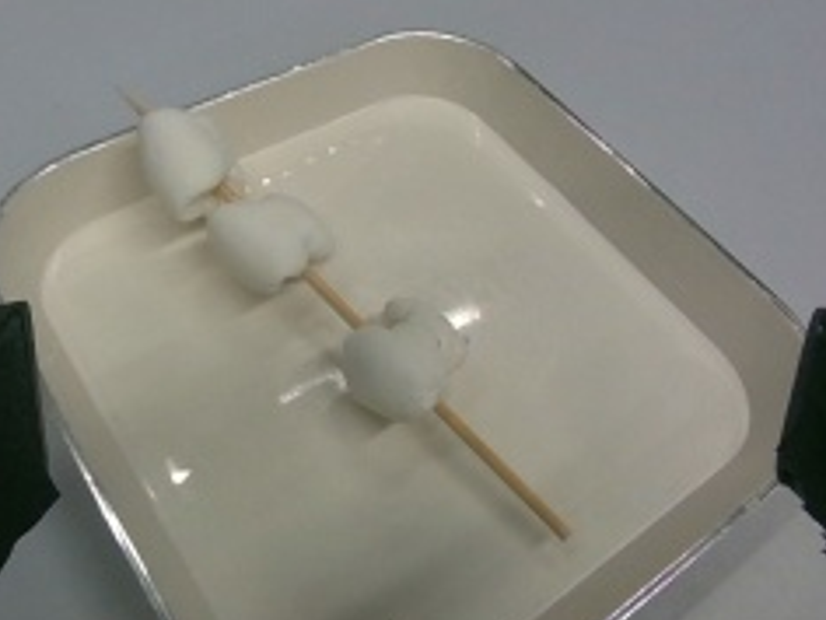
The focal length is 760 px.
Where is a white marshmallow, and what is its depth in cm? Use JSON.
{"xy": [271, 236], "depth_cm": 17.4}
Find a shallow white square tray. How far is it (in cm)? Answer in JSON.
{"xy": [372, 597], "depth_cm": 14.8}
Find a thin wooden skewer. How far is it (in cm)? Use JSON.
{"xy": [229, 190], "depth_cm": 18.4}
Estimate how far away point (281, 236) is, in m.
0.175
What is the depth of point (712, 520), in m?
0.156
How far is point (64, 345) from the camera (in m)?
0.172
